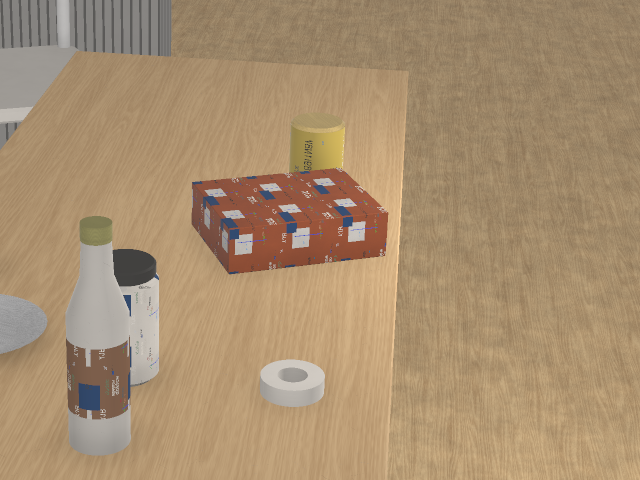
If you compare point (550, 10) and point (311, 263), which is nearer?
point (311, 263)

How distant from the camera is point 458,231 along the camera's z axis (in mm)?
3668

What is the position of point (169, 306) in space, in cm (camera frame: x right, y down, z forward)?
(-17.5, 7.7, 175.2)

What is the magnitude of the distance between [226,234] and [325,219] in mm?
125

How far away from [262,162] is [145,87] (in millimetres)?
388

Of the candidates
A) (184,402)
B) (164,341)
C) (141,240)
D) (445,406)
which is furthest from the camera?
(445,406)

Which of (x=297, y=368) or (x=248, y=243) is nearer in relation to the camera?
(x=297, y=368)

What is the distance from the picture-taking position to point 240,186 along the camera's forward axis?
1943 millimetres

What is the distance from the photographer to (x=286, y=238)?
72.74 inches

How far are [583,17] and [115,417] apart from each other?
441.2 cm

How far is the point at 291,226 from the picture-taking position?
1844 millimetres

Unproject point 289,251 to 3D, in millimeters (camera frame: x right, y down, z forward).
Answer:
(-38, 14, 1856)

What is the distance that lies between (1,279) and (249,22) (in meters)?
3.616

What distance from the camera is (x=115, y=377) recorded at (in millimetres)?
1423

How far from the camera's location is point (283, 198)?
1912 millimetres

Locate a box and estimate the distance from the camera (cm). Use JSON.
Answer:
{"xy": [288, 220], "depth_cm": 184.7}

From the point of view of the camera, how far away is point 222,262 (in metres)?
1.859

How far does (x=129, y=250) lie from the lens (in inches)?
61.87
